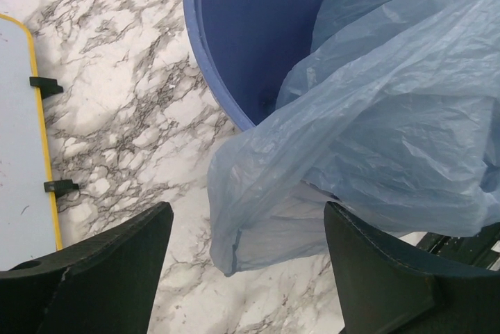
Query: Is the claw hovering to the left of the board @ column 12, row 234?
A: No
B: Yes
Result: A
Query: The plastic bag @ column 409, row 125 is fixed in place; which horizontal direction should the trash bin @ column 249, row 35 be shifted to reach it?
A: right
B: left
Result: A
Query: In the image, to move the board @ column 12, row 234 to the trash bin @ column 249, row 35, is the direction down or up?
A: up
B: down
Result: A
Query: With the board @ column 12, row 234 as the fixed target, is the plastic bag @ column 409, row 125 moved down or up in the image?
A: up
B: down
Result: B
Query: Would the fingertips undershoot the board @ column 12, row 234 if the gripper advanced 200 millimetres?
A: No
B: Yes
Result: A
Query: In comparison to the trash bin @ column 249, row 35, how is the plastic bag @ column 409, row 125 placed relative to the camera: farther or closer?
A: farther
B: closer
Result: B
